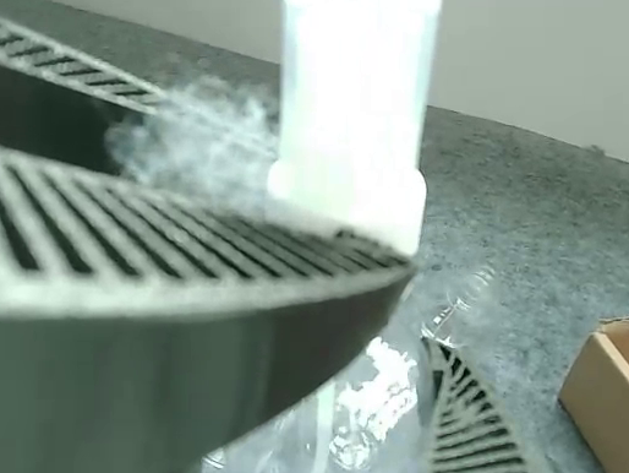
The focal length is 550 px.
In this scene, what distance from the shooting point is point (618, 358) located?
0.202 m

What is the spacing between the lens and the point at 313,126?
0.228ft

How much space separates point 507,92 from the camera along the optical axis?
1.363 ft

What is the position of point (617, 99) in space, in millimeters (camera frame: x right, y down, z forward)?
(208, -94, 385)

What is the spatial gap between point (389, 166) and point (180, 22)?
49.6 centimetres

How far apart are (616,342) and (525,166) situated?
0.615 ft

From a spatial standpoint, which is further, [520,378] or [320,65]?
[520,378]

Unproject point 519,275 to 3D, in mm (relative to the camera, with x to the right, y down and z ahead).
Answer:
(109, 21, 296)

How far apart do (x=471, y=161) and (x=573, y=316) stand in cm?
14.2

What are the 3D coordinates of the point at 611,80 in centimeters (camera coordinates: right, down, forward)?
(20.1, -10.6, 38.0)

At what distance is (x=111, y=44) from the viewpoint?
0.487 meters

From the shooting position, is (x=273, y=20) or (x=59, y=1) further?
(x=59, y=1)

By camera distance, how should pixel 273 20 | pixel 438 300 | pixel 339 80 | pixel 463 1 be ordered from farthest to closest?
pixel 273 20 → pixel 463 1 → pixel 438 300 → pixel 339 80

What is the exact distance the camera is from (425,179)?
362mm

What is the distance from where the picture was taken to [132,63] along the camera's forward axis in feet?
1.518

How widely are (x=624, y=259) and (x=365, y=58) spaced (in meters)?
0.302

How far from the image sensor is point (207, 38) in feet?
1.662

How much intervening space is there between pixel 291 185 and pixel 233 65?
1.412 feet

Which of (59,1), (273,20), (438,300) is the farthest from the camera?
(59,1)

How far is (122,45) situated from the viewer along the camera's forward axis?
19.15 inches

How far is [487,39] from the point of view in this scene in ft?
1.316

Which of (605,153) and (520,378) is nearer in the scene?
(520,378)

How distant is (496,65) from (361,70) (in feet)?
1.247
